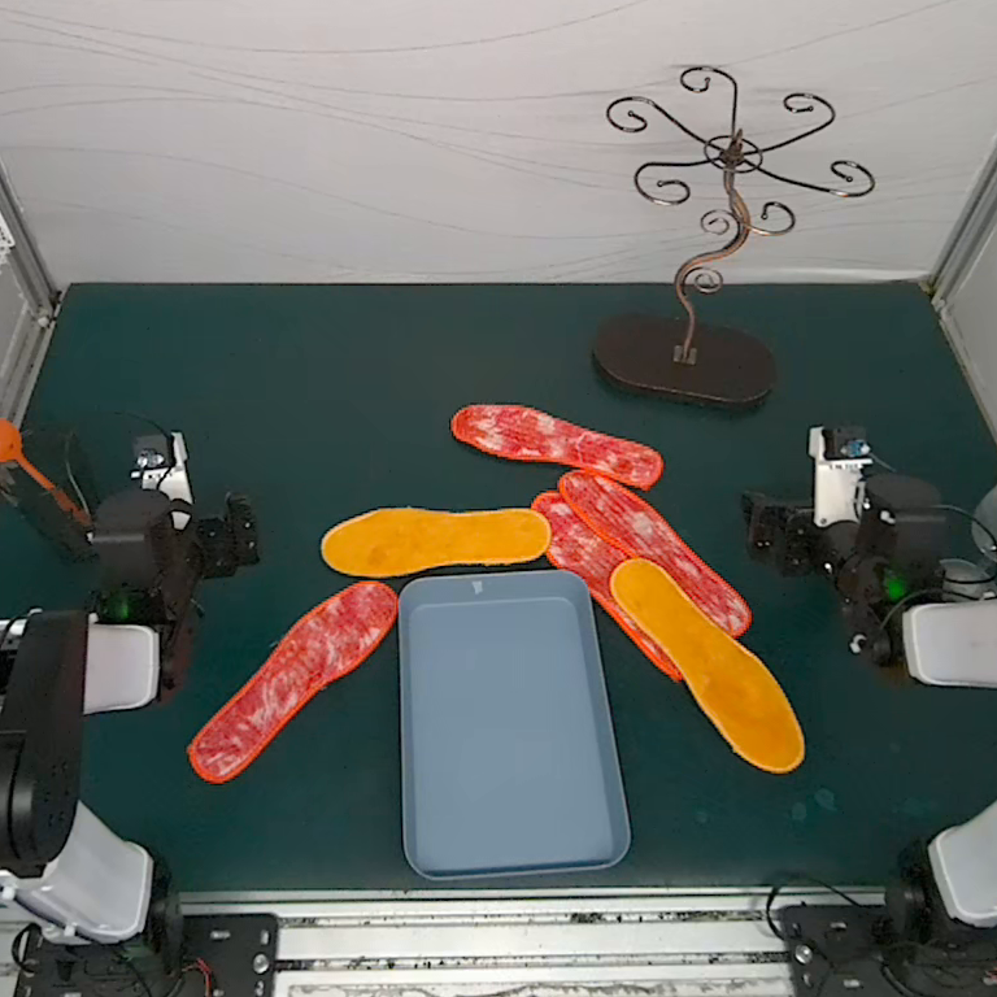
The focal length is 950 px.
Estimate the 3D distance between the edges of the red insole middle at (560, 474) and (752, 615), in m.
0.243
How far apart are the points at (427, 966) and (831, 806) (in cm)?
37.3
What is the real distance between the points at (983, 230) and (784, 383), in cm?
32.3
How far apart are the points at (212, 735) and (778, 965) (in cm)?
51.4
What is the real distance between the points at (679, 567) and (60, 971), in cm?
63.9
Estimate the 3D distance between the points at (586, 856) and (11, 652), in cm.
52.9
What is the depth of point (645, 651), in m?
0.924
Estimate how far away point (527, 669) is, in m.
0.911
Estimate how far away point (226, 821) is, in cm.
83.6
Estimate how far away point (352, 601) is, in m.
0.954
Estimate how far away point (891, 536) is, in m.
0.760
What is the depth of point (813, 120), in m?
0.944
